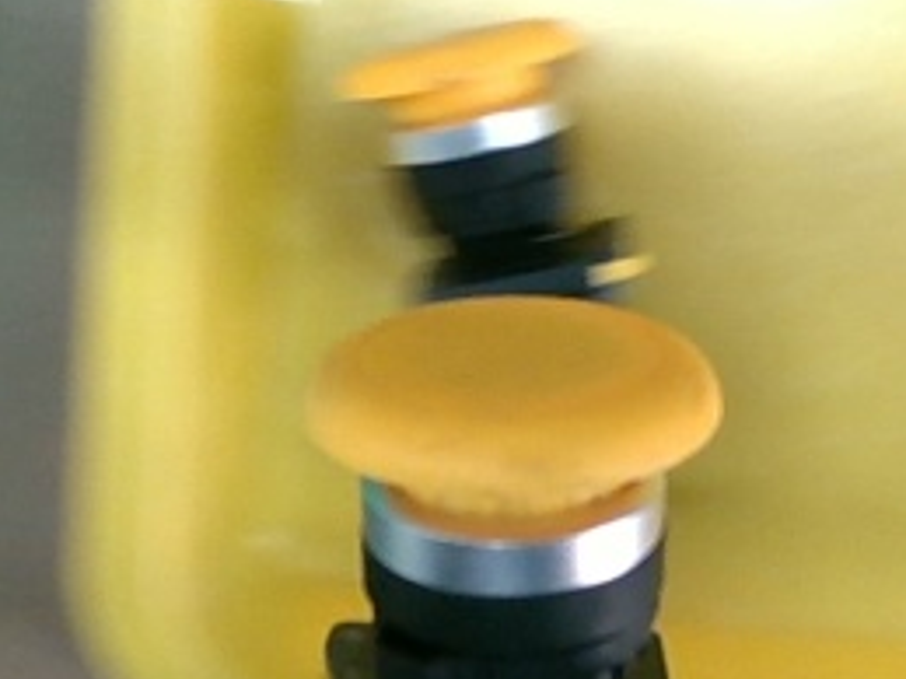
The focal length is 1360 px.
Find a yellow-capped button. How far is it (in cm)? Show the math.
Pixel: (515, 418)
Edges: (309, 416), (718, 416)
Size in the image = 718 − 309 = 409 px
Real size ≈ 4.0 cm
Depth = focal length × real size / size in the image = 1360 × 4.0 / 409 = 13.3 cm
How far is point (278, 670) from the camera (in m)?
0.242
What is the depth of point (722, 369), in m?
0.254
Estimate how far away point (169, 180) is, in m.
0.220
